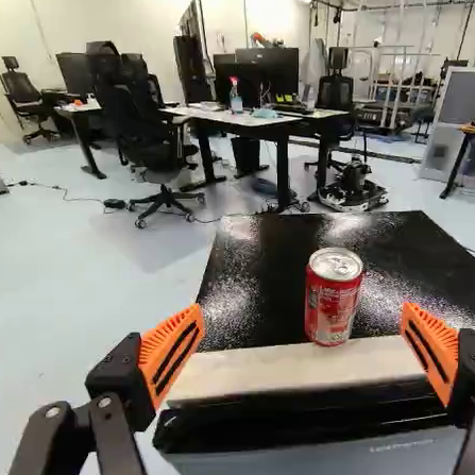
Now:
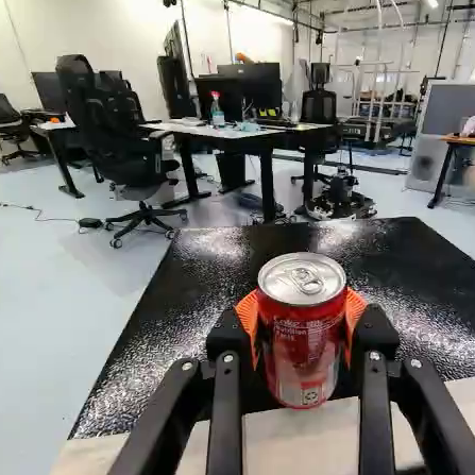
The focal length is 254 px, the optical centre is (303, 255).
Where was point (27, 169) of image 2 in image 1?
[49, 149]
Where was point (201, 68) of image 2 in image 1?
[216, 47]
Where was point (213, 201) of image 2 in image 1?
[228, 185]
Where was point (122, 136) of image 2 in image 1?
[147, 121]
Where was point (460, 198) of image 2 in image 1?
[473, 189]
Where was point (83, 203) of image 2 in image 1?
[104, 183]
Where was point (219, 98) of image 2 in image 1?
[238, 83]
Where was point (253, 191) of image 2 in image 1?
[267, 176]
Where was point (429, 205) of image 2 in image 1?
[442, 195]
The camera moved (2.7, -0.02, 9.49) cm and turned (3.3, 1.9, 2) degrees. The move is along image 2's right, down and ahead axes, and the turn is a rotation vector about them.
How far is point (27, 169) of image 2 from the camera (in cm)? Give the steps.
Match in image 1: (49, 149)
Lens distortion: too large to triangulate
Depth by eye ≈ 382.6 cm
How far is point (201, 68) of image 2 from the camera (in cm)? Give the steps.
Match in image 1: (216, 47)
Lens distortion: small
Corrected for the turn = (216, 47) rotated by (-3.3, -1.9, -2) degrees = (204, 71)
Parallax in x = 204 − 201 = 3 px, too small to triangulate
Depth by eye ≈ 534.3 cm
